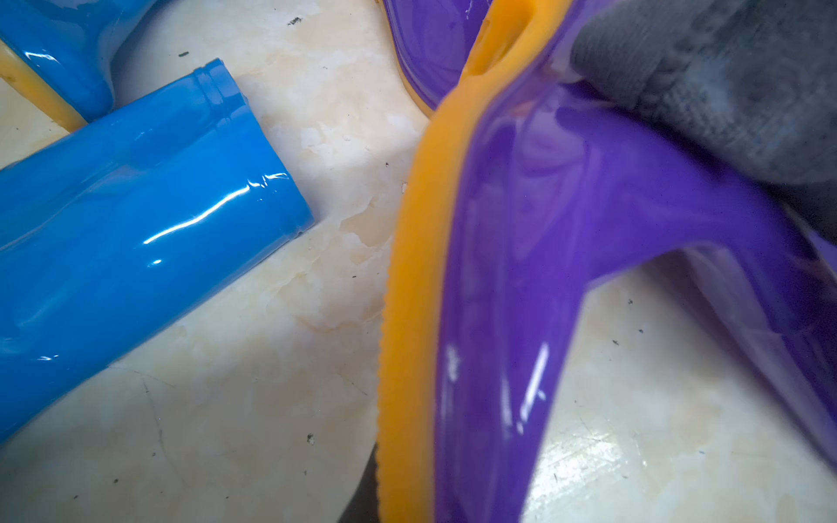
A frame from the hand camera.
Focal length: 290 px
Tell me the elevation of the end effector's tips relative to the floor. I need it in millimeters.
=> 62
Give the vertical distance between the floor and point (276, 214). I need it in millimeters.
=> 31
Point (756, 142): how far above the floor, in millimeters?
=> 121
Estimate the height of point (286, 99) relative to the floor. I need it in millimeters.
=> 0
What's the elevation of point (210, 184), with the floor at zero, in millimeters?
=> 45
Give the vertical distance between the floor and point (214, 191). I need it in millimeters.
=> 44
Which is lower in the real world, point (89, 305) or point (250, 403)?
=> point (250, 403)
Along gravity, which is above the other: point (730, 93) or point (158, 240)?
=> point (730, 93)
